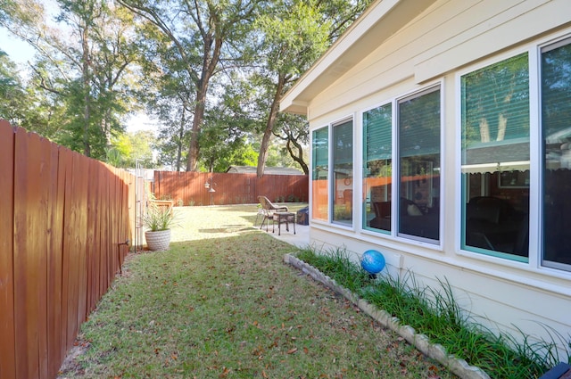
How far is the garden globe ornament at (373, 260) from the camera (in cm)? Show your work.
Edges: (373, 249), (373, 274)
Actual size ≈ 29.2 cm
Size in the image = 274 − 249 = 25 px
Focal length ≈ 270 px
Depth = focal length × actual size ÷ size in the image = 270 × 29.2 ÷ 25 = 315.4 cm
